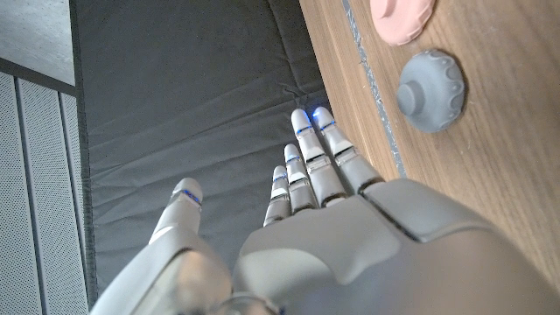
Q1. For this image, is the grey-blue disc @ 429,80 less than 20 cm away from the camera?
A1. yep

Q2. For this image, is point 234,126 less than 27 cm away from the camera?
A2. nope

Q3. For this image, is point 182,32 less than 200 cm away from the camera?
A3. yep

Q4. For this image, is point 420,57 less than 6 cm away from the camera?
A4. nope

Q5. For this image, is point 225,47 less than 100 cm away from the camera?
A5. yep

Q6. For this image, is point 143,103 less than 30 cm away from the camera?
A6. nope

